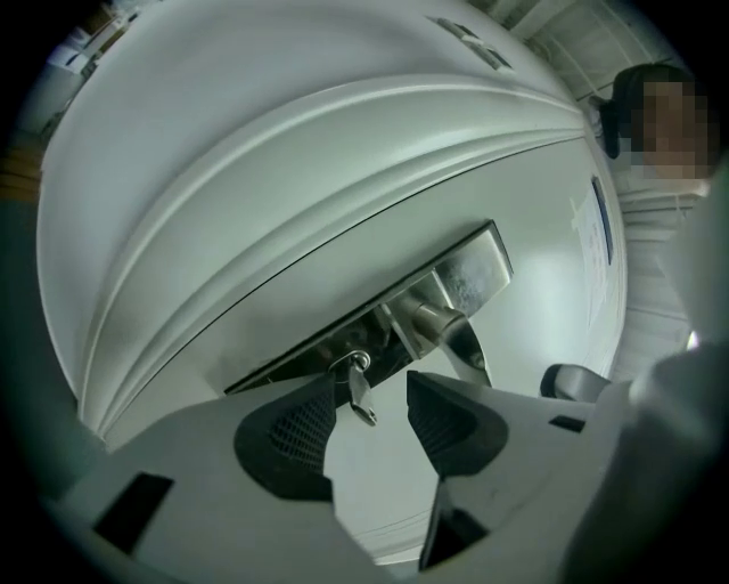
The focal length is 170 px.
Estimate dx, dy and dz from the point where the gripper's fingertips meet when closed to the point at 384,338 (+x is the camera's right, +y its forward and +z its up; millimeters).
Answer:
(6, 27, 14)

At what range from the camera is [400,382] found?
15.5cm

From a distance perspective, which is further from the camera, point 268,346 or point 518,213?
point 518,213

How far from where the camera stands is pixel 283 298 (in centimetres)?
12.7

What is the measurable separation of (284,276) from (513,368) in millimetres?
299

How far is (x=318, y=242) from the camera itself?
0.416 feet

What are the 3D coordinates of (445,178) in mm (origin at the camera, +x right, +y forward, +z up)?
(75, 141, 107)

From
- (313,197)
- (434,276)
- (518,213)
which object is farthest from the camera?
(518,213)

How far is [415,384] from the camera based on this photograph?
0.081m

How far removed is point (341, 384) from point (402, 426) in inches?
3.77

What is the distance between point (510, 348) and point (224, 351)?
1.042 feet

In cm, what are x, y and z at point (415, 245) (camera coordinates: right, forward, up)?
(4.0, 14.2, 3.7)

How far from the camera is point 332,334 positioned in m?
0.130

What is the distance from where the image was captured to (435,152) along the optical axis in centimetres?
13.0

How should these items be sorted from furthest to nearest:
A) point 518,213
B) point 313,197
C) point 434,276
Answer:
point 518,213 > point 434,276 > point 313,197

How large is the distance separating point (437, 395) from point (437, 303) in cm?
8.9

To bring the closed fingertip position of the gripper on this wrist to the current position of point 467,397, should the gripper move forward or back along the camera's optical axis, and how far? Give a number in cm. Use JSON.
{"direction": "back", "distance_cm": 5.7}

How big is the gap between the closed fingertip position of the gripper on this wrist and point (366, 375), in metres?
0.035

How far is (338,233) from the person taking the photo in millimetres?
129

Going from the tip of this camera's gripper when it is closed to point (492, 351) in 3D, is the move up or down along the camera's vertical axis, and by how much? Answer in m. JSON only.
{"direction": "down", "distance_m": 0.021}

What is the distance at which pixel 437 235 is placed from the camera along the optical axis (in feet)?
0.474

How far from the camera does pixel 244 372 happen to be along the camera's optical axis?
126mm

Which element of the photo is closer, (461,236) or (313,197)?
(313,197)

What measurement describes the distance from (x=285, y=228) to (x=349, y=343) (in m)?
0.101

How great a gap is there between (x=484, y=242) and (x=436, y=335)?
0.110 metres

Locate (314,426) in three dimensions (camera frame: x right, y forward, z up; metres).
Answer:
(-0.027, 0.071, -0.069)
